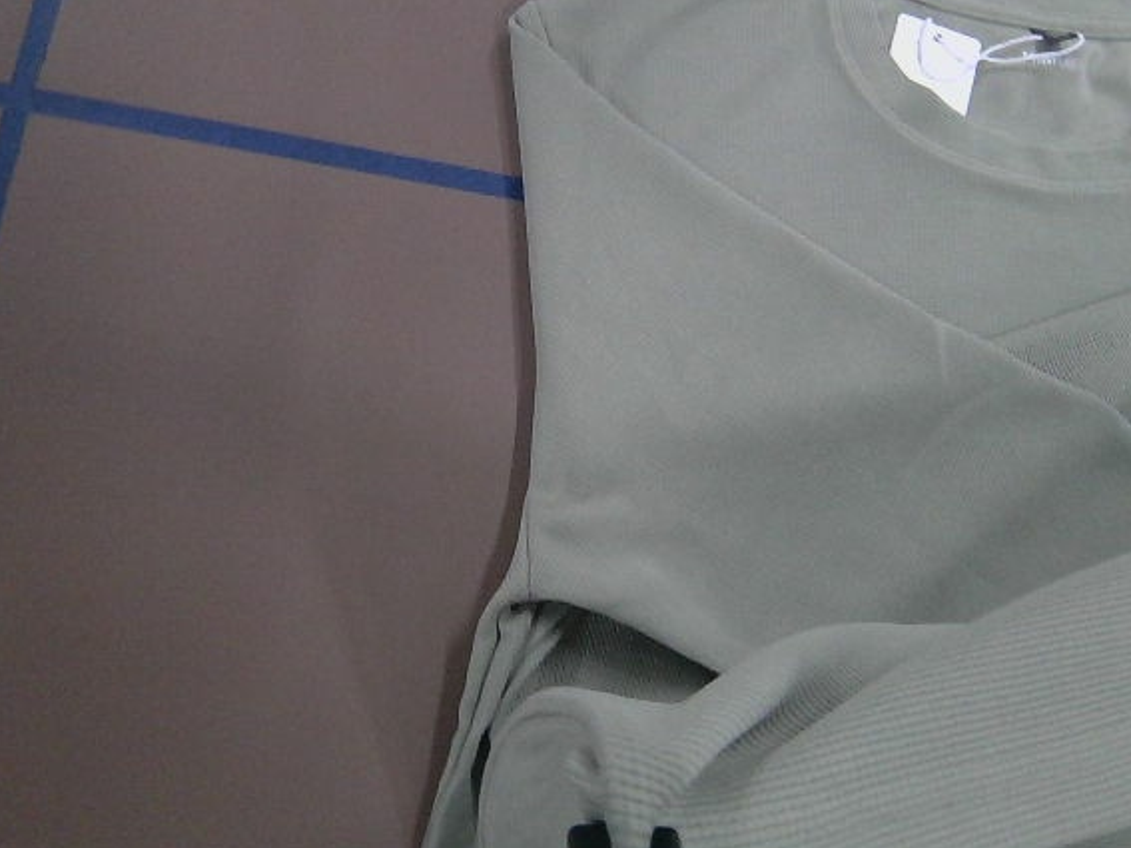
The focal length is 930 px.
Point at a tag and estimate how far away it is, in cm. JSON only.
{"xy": [930, 56], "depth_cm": 41.8}
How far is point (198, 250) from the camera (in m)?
0.36
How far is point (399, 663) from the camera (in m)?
0.34
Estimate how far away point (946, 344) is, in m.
0.39
